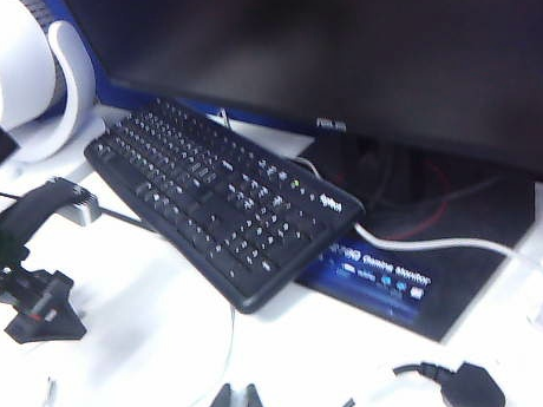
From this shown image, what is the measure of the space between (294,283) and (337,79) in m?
0.205

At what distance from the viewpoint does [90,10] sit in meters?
0.531

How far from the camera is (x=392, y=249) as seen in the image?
0.489 m

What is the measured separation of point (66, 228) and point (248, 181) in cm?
25.6

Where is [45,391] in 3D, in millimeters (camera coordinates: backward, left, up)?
(-502, 204, -169)

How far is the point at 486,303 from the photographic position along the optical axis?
0.433m

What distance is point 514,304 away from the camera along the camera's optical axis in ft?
1.309

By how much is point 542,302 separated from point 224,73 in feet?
1.022

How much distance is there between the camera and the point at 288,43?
395 mm

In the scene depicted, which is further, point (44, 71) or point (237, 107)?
point (44, 71)

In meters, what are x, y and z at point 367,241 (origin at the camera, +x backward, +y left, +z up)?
(-0.502, -0.090, -0.035)

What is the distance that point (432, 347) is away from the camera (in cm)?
42.1

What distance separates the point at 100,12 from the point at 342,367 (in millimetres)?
396

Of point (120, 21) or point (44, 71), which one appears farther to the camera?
point (44, 71)

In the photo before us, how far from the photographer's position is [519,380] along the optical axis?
1.163 feet

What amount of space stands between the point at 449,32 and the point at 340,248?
0.247m

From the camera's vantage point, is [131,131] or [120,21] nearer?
[120,21]

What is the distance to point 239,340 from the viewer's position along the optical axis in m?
0.481

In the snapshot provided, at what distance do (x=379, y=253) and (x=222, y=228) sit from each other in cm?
15.7

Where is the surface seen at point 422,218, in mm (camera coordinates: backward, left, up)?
(-504, -142, -14)

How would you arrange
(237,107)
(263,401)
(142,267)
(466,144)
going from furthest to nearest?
(142,267), (237,107), (263,401), (466,144)

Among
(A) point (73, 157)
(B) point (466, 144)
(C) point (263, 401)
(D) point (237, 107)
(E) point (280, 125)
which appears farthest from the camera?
(A) point (73, 157)

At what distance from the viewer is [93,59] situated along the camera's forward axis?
0.835 m
